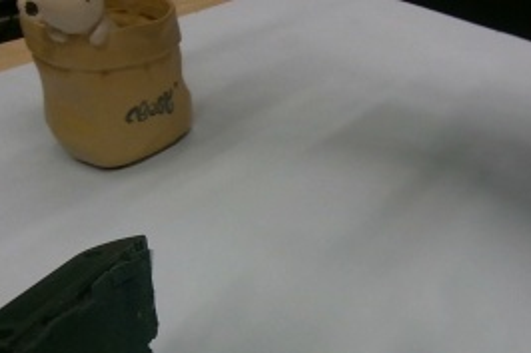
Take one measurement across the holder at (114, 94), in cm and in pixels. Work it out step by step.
Real span: about 7.4 cm
Edge pixels: (42, 88), (180, 66)
Span in pixels = sqrt((180 - 42)^2 + (88 - 66)^2) = 140 px
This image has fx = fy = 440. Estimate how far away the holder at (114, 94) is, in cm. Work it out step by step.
Distance = focal length * real span / span in pixels = 440 * 7.4 / 140 = 23.3 cm
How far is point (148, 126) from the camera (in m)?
0.253
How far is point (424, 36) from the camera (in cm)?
44.9
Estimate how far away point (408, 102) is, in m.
0.348
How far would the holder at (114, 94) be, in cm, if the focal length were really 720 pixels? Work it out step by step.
Distance = focal length * real span / span in pixels = 720 * 7.4 / 140 = 38.1 cm
